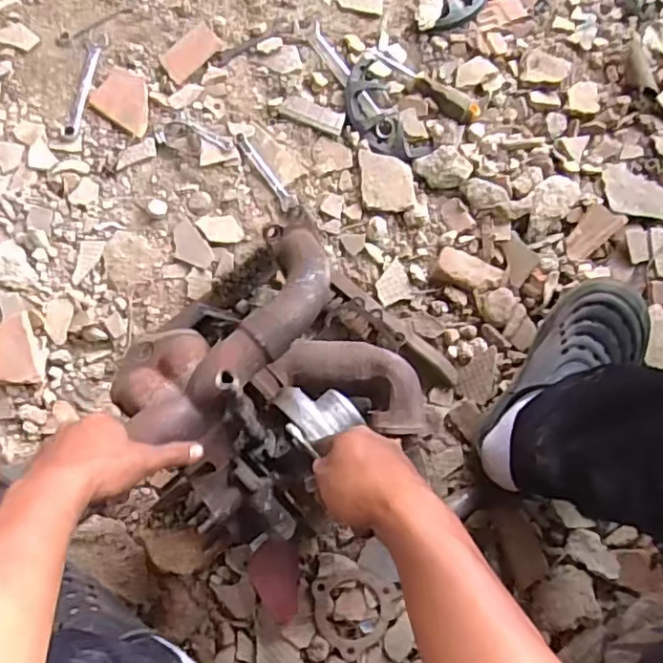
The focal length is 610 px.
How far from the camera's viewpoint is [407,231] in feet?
2.571

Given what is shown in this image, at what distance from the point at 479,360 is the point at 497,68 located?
1.313 feet

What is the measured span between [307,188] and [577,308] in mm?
360

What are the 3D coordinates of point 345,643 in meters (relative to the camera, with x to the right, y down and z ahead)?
(0.015, 0.342, 0.675)

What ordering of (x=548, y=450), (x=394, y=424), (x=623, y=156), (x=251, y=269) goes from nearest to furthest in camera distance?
(x=548, y=450), (x=394, y=424), (x=251, y=269), (x=623, y=156)

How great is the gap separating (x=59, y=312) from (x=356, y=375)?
382 mm

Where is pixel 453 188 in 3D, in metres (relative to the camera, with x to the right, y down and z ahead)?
(0.156, -0.182, 0.785)

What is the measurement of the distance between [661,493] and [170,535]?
0.506 meters

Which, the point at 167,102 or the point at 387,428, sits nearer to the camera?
the point at 387,428

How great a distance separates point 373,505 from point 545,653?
128 millimetres

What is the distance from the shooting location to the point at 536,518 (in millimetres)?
724

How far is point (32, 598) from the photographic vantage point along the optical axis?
13.82 inches

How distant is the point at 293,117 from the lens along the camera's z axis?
810 millimetres

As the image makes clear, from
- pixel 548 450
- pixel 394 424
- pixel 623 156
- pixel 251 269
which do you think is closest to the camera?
pixel 548 450

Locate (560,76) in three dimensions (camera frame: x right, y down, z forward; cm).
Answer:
(29.8, -33.2, 80.1)

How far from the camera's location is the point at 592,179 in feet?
2.595

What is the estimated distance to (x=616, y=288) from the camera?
66.9 cm

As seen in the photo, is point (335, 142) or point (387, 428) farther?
point (335, 142)

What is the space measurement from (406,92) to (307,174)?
17.4cm

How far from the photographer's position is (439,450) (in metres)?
0.736

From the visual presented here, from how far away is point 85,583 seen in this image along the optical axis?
2.081 feet

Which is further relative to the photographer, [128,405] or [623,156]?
[623,156]

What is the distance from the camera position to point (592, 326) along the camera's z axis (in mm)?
668
